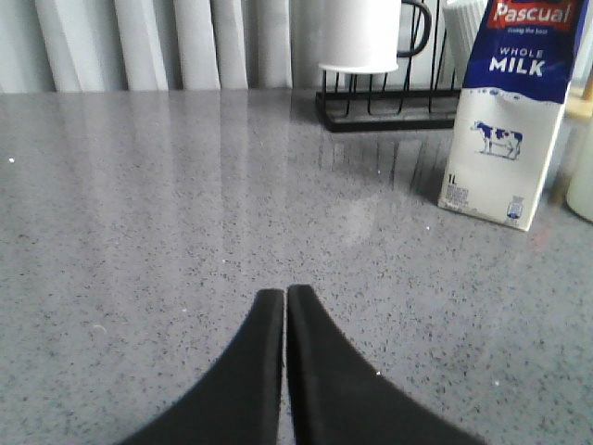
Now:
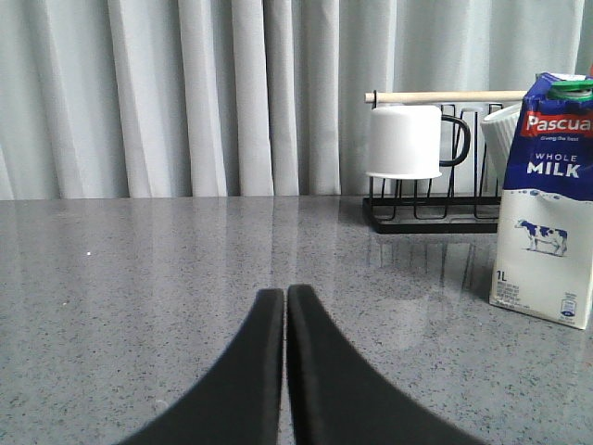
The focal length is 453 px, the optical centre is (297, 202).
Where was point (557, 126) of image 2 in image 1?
[526, 16]
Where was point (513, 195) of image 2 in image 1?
[472, 94]
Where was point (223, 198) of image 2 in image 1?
[164, 93]
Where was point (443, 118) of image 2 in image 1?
[403, 1]
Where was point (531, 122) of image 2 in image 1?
[499, 11]
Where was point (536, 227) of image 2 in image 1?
[491, 129]
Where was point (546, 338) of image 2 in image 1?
[490, 241]
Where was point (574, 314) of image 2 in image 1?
[519, 216]
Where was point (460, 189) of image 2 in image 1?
[416, 81]
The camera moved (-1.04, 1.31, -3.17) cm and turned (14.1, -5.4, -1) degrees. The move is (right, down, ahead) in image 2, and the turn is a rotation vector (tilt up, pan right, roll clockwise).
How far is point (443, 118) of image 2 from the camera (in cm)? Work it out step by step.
Match in image 1: (403, 1)
Lens distortion: small
Corrected for the turn = (403, 1) rotated by (-14.1, 5.4, 1) degrees = (442, 122)
Shift in y = 122 − 118 = 4 px, too small to triangulate
Depth by eye ≈ 56.6 cm
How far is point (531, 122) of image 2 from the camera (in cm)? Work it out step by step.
Match in image 1: (499, 11)
Lens distortion: small
Corrected for the turn = (499, 11) rotated by (-14.1, 5.4, 1) degrees = (539, 130)
Shift in x = 539 − 531 = 8 px, too small to triangulate
Depth by eye ≈ 36.2 cm
